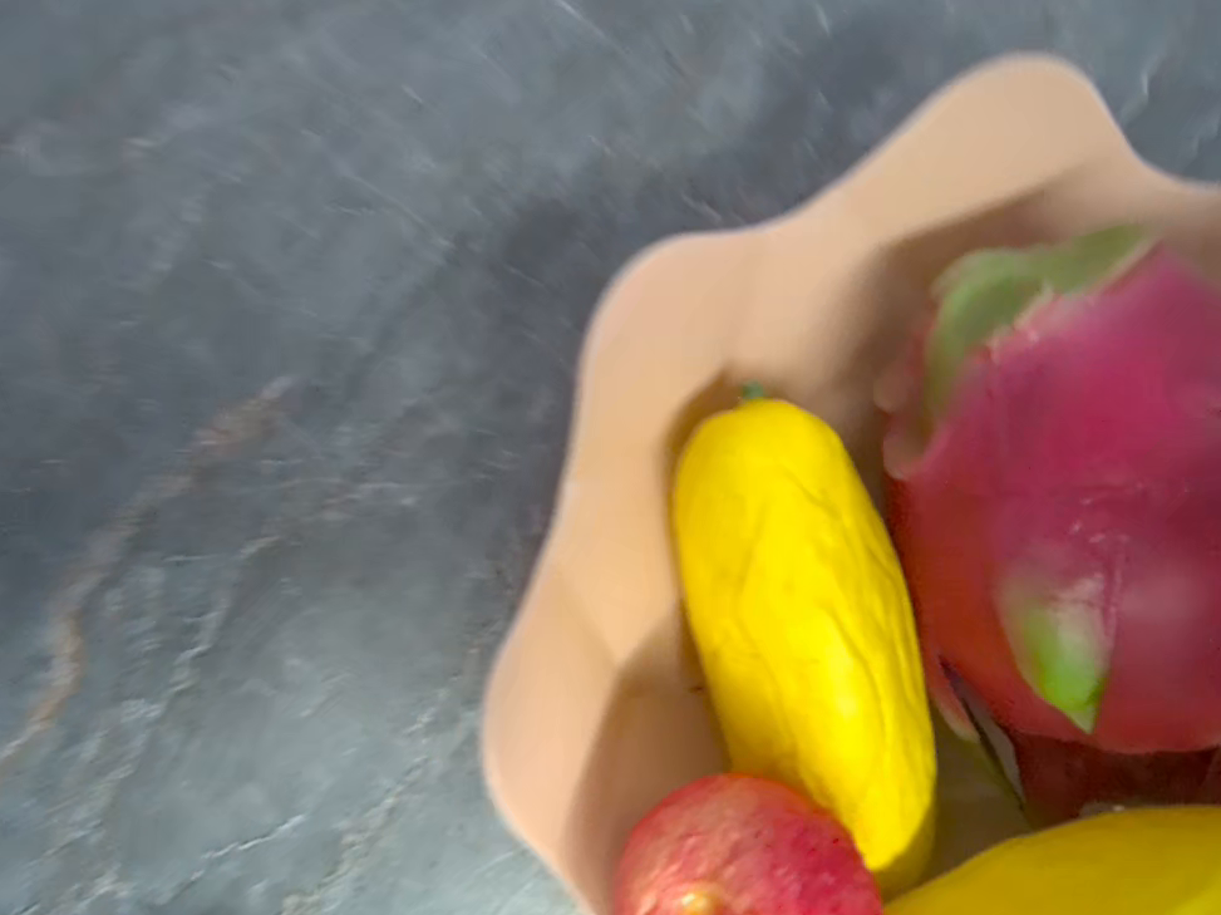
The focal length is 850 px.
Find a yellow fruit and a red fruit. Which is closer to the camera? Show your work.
Yellow fruit: pixel (796, 598), depth ~ 18.4 cm
Red fruit: pixel (746, 880), depth ~ 16.1 cm
Depths: 16.1 < 18.4
Closer to the camera: red fruit
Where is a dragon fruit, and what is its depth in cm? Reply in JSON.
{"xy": [1138, 508], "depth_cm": 15.7}
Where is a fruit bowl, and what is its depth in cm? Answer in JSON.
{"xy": [871, 236], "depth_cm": 20.6}
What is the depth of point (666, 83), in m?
0.25
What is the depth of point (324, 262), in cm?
25.2
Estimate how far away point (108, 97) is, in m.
0.26
